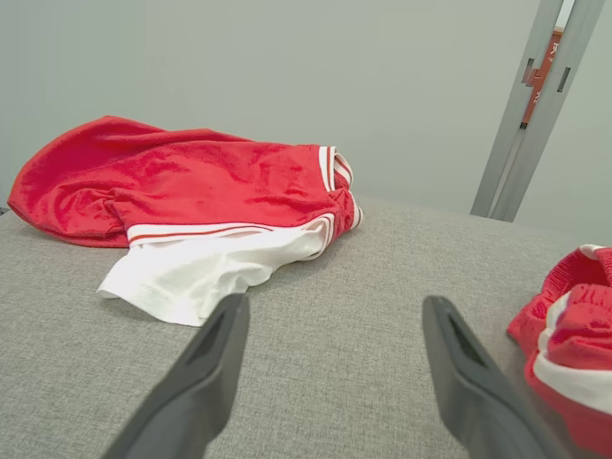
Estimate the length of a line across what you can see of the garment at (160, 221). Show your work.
Actual size: about 24.7 cm
Endpoints: (8, 201), (327, 244)
Size in pixels = sqrt((327 - 8)^2 + (244 - 201)^2) = 322 px
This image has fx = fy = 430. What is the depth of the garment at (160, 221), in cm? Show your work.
Depth = focal length * actual size / size in pixels = 430 * 24.7 / 322 = 33.0 cm
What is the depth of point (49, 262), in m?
0.31
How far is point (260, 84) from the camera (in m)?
0.71
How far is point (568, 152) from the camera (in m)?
0.69
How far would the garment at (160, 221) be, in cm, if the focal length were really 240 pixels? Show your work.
Depth = focal length * actual size / size in pixels = 240 * 24.7 / 322 = 18.4 cm
